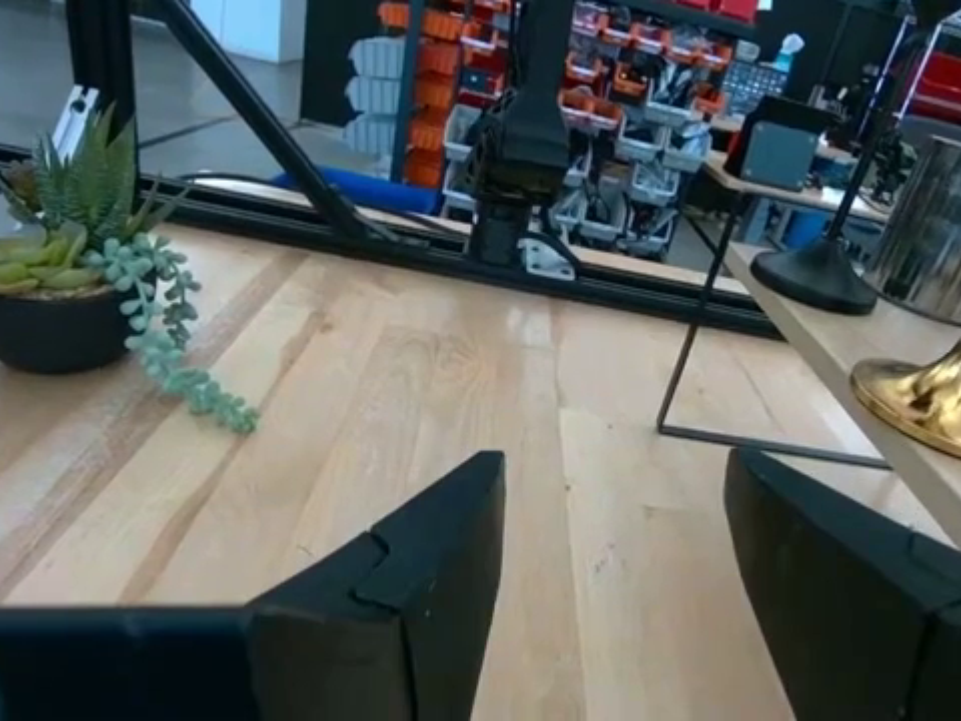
- The green potted plant vs. the gold holder at (933,399) — which is nearer the gripper?
- The gold holder.
